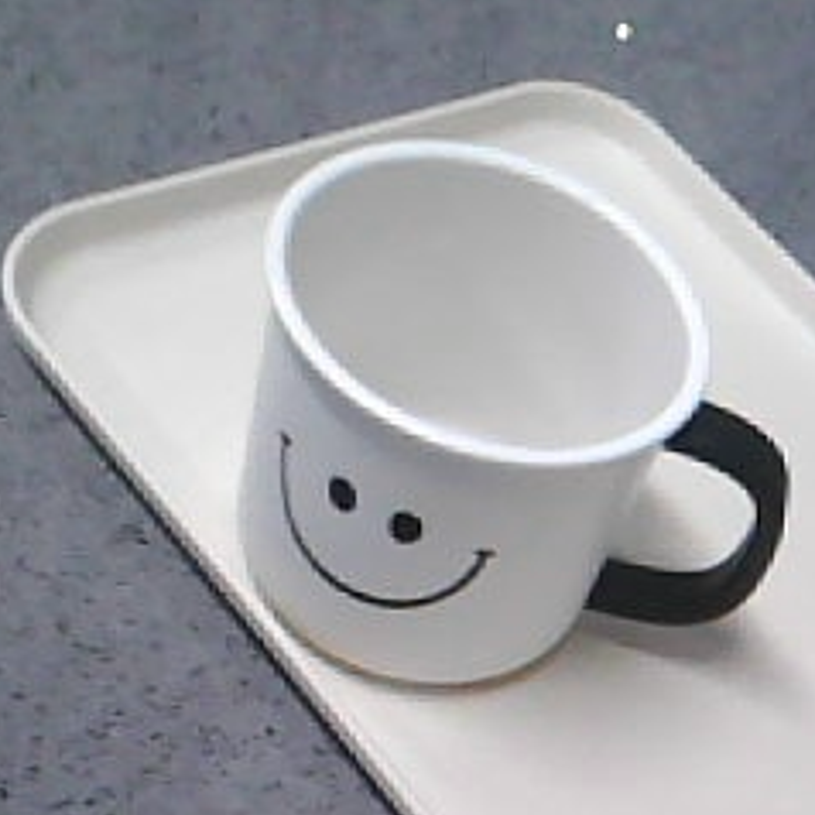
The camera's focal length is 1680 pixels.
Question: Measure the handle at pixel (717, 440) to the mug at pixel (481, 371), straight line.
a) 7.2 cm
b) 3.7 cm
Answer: a

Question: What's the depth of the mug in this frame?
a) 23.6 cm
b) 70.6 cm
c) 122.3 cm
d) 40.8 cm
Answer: d

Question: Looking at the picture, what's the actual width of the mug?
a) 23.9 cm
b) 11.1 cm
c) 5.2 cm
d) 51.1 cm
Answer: b

